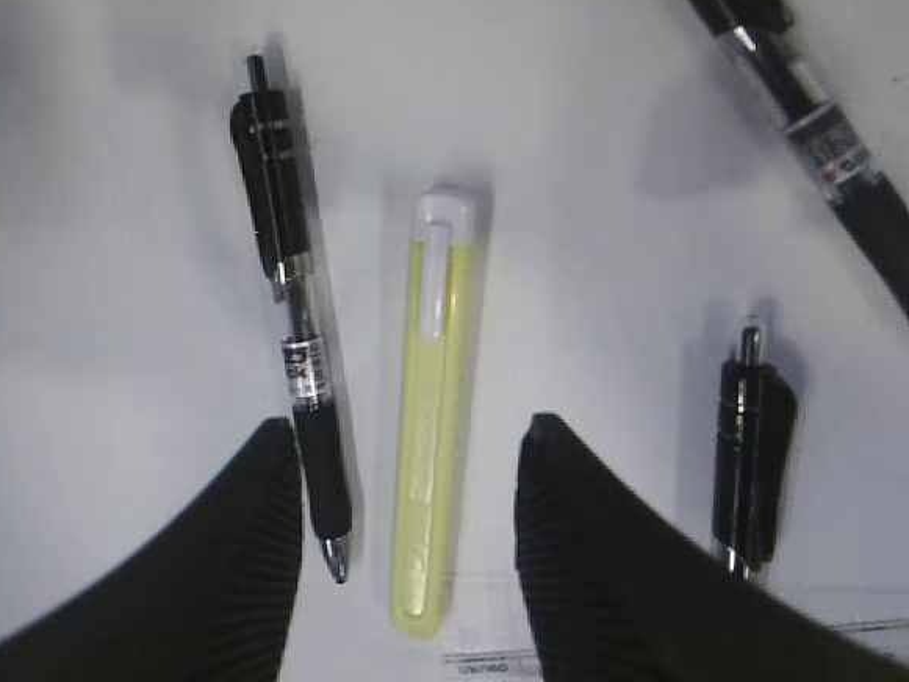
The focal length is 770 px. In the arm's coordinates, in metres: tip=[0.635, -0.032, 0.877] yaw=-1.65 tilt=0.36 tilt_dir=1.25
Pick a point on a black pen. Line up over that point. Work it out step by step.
Black pen: pixel (260, 122)
Going straight down, the gripper lands at: (508, 275)
Gap right in the picture ≈ -0.065 m
Gap up in the picture ≈ 0.036 m
Picture right, in the arm's axes = (cos(yaw), sin(yaw)) = (cos(-1.65), sin(-1.65)) = (-0.079, -0.997)
Picture up, in the arm's axes = (-sin(yaw), cos(yaw)) = (0.997, -0.079)
Move = gap right × picture right + gap up × picture up = -0.065 × (-0.079, -0.997) + 0.036 × (0.997, -0.079) = (0.041, 0.062) m
Goal = tip + move = (0.635, -0.032) + (0.041, 0.062) = (0.676, 0.030) m
Distance to move = √(0.041² + 0.062²) = 0.074 m
Lined up before the move (within 0.02 m)? 0.074 ≥ 0.02, so no
